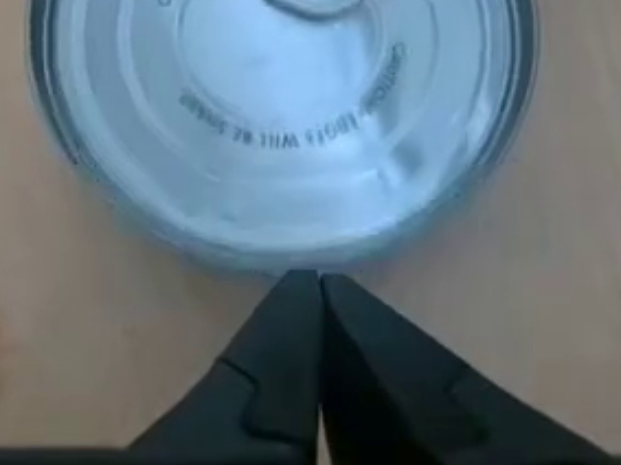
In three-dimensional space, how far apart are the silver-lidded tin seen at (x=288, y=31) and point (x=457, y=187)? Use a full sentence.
Going straight from the silver-lidded tin seen at (x=288, y=31) to point (x=457, y=187) covers 3.9 cm.

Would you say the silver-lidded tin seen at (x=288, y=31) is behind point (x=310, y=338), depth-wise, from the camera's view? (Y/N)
Y

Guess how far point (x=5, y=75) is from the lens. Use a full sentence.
Along the camera's viewing axis, point (x=5, y=75) is 14.7 cm out.

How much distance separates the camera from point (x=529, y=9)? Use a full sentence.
Point (x=529, y=9) is at a depth of 12.2 cm.

